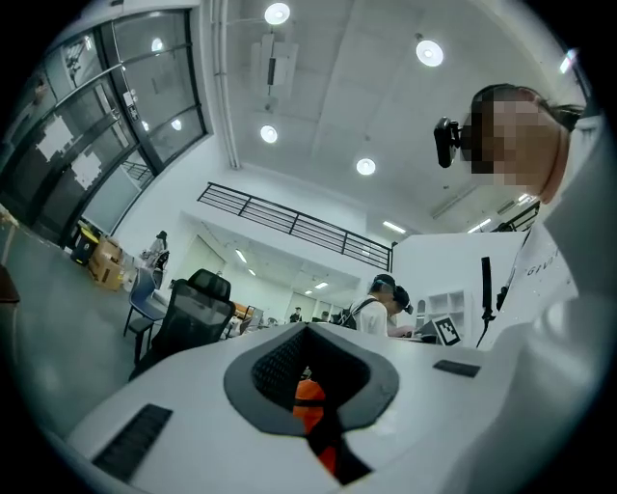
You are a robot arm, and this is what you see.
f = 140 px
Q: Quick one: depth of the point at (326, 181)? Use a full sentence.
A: The point at (326, 181) has a depth from the camera of 4.71 m.
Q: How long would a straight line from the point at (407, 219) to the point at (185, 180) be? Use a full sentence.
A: The distance from the point at (407, 219) to the point at (185, 180) is 7.38 m.
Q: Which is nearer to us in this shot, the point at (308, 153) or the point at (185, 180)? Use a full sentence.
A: Between the point at (308, 153) and the point at (185, 180), the one closer to the camera is the point at (185, 180).
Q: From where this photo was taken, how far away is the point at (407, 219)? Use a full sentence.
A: In this image, the depth of the point at (407, 219) is roughly 5.01 m.
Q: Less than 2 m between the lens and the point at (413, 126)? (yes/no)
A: no
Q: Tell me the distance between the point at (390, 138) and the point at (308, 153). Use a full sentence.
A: The vector from the point at (390, 138) to the point at (308, 153) has a length of 2.69 m.
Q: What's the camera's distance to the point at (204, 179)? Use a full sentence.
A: The depth of the point at (204, 179) is 3.64 m.
